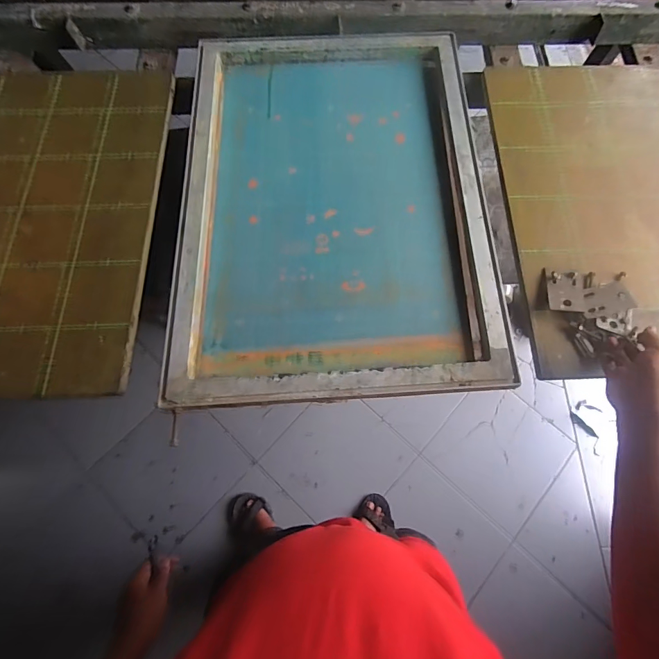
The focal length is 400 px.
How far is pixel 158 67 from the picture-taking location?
2.635ft

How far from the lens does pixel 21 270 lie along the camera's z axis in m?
0.640

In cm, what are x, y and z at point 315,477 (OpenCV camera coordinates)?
(-4.2, 50.1, 137.1)

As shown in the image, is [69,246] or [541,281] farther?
[69,246]

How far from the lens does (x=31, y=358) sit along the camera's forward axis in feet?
1.936

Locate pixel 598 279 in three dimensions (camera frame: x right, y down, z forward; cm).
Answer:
(40.3, -7.4, 56.4)

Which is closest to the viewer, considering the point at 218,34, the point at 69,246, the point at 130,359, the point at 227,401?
the point at 227,401

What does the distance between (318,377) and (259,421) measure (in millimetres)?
963

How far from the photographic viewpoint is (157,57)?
808 mm

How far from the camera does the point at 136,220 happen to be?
66.2cm

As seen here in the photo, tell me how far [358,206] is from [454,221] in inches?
6.03

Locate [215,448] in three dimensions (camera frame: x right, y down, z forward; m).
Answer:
(-0.376, 0.400, 1.394)

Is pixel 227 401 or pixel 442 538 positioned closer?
pixel 227 401

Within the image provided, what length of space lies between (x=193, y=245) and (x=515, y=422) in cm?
124.2

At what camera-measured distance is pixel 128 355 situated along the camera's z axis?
0.587 m

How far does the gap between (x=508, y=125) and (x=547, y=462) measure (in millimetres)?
1132

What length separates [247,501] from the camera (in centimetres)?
133.1

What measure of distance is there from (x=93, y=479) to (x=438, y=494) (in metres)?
1.139

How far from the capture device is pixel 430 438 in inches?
54.49

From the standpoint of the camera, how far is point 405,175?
0.656 metres

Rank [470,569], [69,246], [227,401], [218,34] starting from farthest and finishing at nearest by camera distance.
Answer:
[470,569], [218,34], [69,246], [227,401]

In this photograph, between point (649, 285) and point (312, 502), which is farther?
point (312, 502)

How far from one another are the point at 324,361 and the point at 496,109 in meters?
0.547
